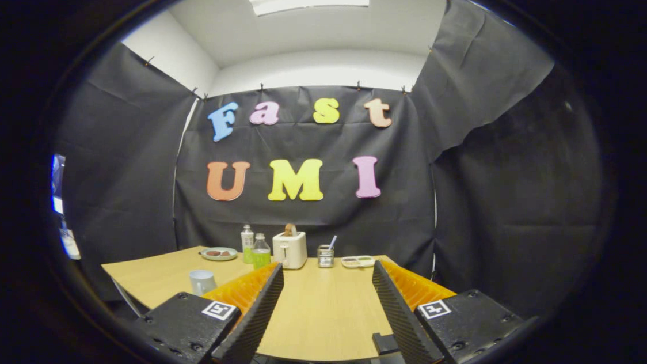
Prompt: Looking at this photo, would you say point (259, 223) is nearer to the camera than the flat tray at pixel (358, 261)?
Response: nope

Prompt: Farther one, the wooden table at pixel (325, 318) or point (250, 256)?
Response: point (250, 256)

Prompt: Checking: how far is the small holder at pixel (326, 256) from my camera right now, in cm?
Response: 79.5 cm

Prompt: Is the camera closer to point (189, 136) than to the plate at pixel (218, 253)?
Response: nope

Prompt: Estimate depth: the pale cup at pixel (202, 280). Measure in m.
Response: 0.340 m

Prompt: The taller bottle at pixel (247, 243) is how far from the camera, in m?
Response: 0.788 m

